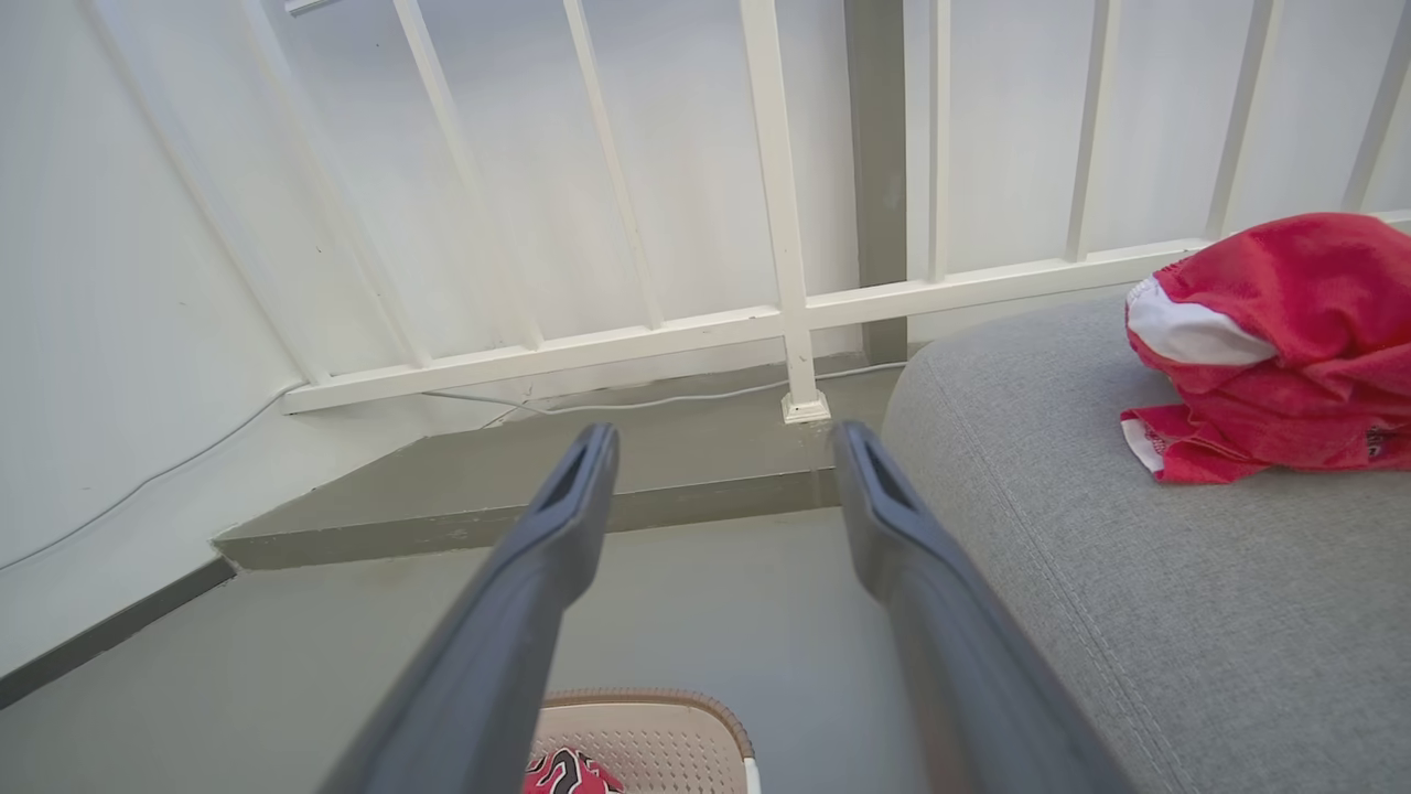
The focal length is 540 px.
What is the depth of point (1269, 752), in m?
0.173
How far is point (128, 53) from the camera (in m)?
0.641
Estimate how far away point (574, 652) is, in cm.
65.7
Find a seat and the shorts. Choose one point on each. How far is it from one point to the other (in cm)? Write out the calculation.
Seat: pixel (1158, 596), depth ≈ 23.1 cm
Shorts: pixel (1279, 342), depth ≈ 22.0 cm
Offset in the image plane ≈ 12.0 cm
Depth offset = 23.1 − 22.0 = 1.1 cm
Distance = √(offset in the image plane² + depth offset²) = √(12.0² + 1.1²) = 12.1 cm
